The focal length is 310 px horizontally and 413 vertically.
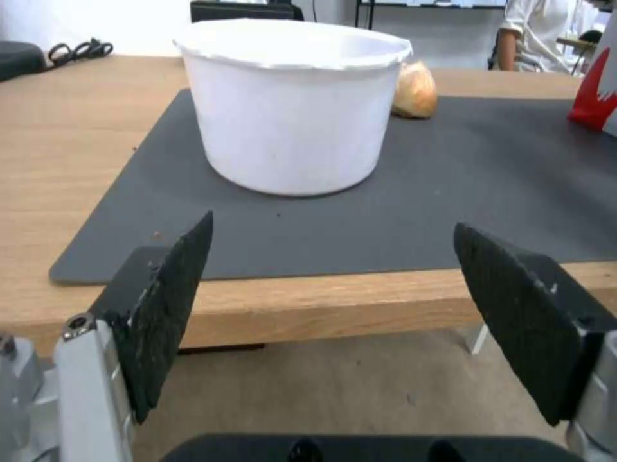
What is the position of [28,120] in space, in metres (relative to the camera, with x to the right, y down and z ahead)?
(-0.363, -0.106, 0.400)

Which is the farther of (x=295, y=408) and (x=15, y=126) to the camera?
(x=295, y=408)

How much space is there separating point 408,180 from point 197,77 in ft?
0.733

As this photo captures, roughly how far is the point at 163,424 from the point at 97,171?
2.785ft

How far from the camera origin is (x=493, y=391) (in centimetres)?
108.7

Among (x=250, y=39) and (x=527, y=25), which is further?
(x=527, y=25)

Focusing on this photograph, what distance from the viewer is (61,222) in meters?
0.259

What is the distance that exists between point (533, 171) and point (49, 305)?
48.4 cm

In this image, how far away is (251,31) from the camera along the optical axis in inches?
15.46

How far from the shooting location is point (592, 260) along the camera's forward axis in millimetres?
268

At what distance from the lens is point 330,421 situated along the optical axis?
980 mm

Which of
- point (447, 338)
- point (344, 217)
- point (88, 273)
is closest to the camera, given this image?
point (88, 273)

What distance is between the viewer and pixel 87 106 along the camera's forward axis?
45.0cm

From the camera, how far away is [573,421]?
0.262 feet

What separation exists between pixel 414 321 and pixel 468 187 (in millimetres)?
162

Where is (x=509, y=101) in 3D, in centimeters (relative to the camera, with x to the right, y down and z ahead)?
(37.8, -18.5, 59.1)

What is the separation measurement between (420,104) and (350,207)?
0.770 feet

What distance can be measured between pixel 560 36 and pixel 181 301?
93.47 inches

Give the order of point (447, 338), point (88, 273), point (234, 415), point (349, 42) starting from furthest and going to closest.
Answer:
1. point (447, 338)
2. point (234, 415)
3. point (349, 42)
4. point (88, 273)

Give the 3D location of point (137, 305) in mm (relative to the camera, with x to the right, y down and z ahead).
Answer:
(-44, 14, 80)

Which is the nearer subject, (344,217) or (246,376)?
(344,217)

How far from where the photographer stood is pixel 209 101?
10.29 inches

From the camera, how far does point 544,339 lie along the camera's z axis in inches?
3.32
